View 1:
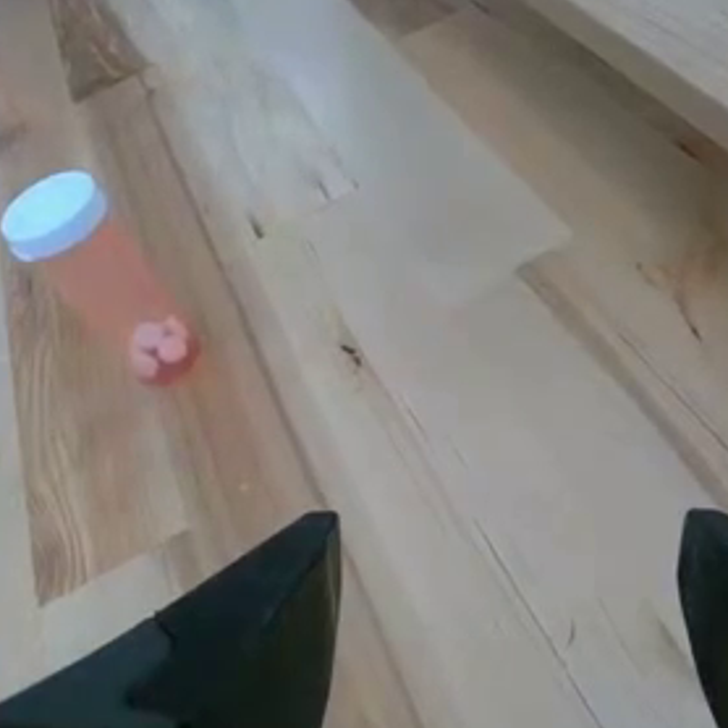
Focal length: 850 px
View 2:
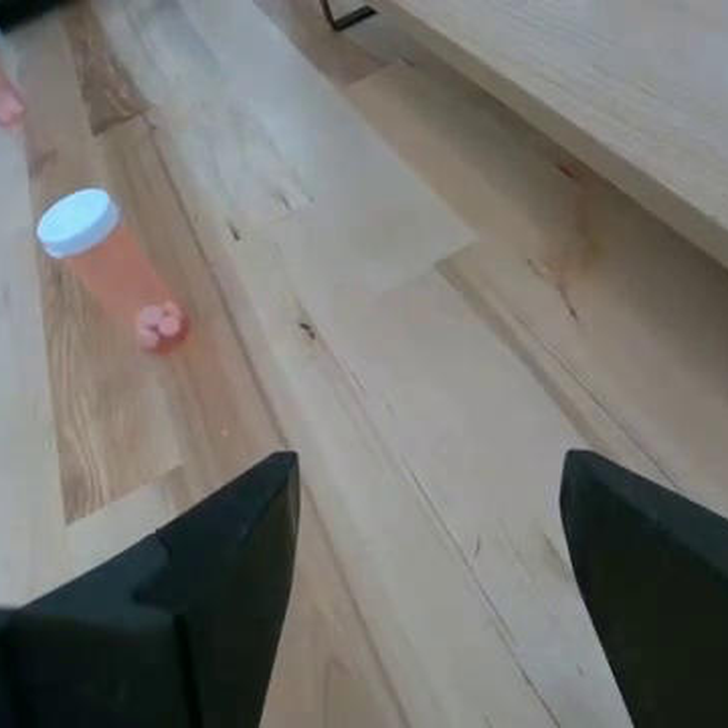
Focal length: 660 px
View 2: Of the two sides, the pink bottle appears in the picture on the left.
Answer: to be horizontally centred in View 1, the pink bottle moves right.
